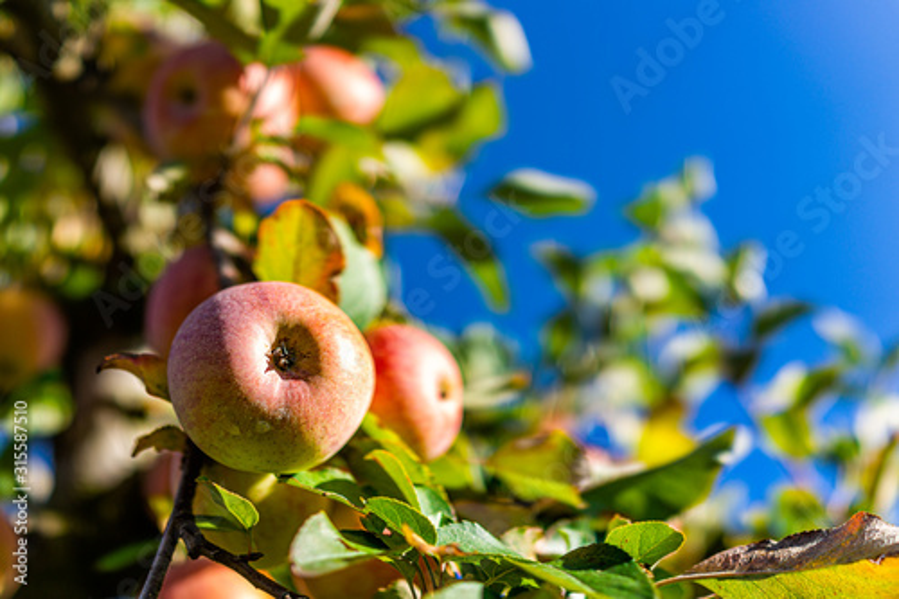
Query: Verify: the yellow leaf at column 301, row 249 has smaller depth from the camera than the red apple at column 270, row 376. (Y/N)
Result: N
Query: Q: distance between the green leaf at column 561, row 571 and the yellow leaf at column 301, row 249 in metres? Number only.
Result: 0.181
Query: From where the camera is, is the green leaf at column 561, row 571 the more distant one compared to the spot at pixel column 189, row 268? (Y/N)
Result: N
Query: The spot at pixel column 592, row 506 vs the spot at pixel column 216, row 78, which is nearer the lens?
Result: spot at pixel column 592, row 506
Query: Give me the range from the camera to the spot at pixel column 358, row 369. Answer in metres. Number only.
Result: 0.406
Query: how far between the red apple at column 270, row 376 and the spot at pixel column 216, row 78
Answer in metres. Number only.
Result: 0.254
